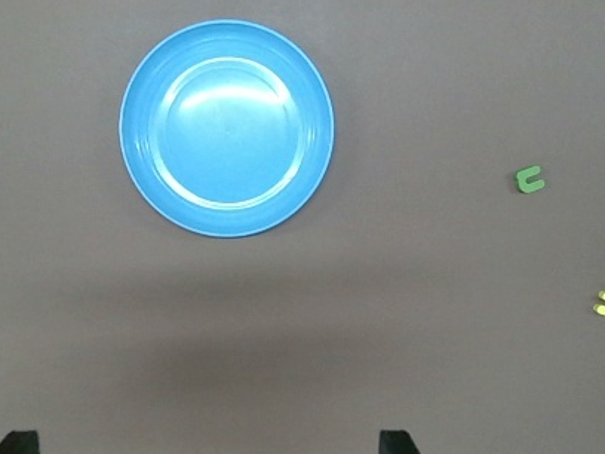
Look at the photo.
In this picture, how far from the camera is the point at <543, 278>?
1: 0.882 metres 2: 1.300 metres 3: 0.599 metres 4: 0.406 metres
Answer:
3
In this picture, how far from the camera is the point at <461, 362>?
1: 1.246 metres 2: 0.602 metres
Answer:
2
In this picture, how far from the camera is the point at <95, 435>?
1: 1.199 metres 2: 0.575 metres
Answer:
2
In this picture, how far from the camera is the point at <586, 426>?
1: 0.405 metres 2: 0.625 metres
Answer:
2
